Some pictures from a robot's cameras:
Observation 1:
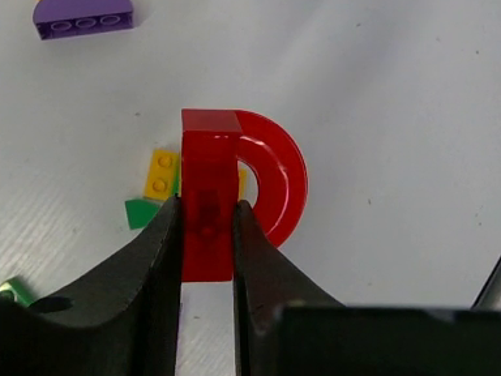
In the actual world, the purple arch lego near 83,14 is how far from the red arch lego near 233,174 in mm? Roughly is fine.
227
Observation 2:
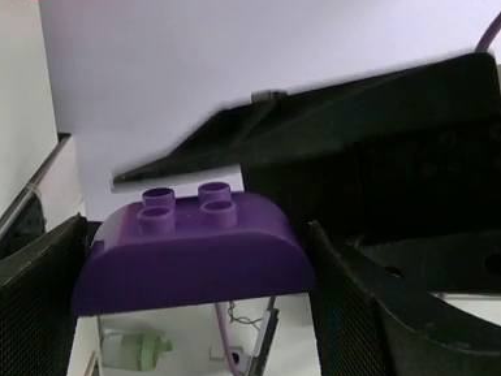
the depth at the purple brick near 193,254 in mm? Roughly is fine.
127
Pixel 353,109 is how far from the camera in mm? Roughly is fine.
161
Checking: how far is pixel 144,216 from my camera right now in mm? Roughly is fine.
130
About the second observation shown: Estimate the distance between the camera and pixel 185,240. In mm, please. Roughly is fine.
126
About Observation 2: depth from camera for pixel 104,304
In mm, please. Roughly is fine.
128
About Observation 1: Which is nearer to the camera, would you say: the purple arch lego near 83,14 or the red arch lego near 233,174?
red arch lego
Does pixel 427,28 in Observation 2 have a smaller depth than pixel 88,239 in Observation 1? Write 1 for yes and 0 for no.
0
